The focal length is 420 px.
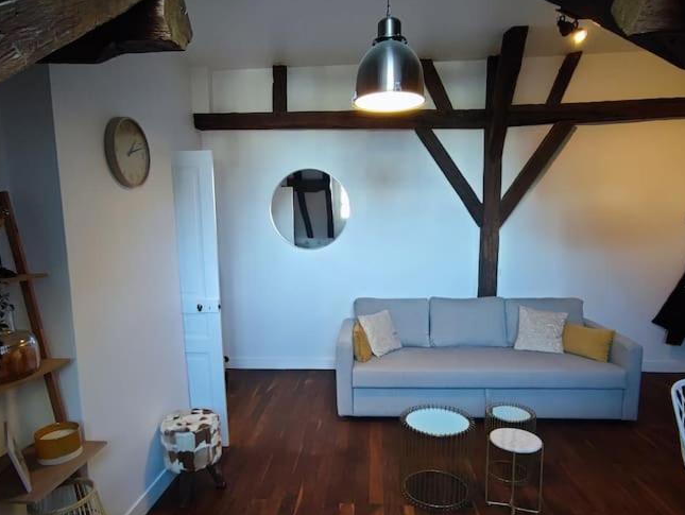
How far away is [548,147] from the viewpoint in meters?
3.89

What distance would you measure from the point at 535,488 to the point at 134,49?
112 inches

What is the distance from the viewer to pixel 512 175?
4113 millimetres

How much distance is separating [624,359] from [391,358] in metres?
1.72

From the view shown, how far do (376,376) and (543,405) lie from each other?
129 centimetres

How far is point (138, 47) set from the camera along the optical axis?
3.96 ft

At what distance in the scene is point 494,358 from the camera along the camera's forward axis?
334 centimetres

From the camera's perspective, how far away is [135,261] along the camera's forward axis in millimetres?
2265

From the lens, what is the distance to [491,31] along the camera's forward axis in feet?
10.9

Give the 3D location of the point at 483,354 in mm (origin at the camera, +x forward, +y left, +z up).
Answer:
(3458, -1174, -815)

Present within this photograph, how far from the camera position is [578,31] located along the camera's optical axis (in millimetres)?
3014

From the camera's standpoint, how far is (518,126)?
397cm

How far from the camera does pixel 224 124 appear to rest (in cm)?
392

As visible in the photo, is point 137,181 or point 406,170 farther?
point 406,170

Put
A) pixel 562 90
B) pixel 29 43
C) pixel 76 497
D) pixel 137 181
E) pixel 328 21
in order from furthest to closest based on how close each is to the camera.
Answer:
pixel 562 90
pixel 328 21
pixel 137 181
pixel 76 497
pixel 29 43

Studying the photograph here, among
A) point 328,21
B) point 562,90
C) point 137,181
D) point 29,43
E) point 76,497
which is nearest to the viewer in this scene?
point 29,43

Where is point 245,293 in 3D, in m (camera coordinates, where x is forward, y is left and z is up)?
(4.33, 1.01, -0.39)

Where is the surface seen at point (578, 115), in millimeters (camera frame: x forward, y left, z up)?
(3772, -2056, 1227)

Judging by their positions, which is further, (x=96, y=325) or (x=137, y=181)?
(x=137, y=181)

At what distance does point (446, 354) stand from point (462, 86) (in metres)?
2.47

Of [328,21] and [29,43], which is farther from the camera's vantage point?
[328,21]

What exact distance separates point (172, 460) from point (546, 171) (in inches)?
155

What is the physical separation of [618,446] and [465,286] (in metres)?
1.85
